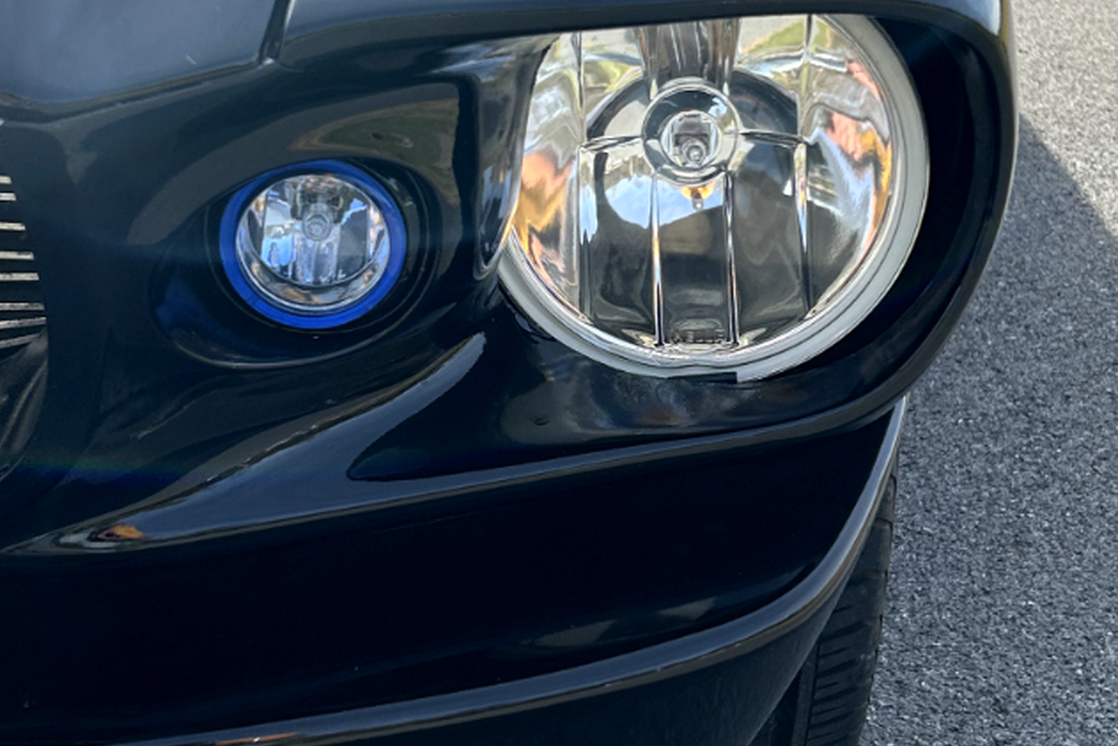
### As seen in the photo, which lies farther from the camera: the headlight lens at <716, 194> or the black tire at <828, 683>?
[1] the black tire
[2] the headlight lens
1

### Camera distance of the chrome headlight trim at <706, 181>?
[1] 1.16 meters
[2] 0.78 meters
1

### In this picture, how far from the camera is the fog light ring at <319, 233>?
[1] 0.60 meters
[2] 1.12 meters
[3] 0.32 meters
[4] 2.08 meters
2

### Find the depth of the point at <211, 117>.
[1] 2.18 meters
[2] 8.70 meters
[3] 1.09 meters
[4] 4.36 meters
3

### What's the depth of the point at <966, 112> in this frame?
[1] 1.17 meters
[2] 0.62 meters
1

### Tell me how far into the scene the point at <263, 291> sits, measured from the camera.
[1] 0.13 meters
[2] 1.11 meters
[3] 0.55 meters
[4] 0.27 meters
2

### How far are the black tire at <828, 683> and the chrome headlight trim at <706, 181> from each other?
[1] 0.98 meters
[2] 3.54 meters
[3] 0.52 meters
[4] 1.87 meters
3

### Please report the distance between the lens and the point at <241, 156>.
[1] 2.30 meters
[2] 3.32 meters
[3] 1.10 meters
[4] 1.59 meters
3

